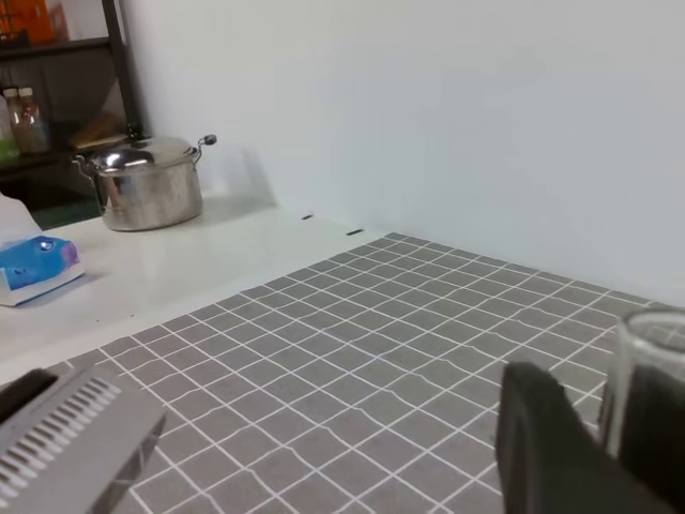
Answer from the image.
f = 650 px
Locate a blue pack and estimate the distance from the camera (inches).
(x=36, y=263), 37.4 in
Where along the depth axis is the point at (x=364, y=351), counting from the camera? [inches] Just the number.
27.3
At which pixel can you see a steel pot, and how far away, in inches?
(x=147, y=184), 46.3 in
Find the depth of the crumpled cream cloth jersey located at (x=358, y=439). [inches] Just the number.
no crumpled cream cloth jersey in this image
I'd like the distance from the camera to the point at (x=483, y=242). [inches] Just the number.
36.0
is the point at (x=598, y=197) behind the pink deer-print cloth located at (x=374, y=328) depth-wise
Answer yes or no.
not found
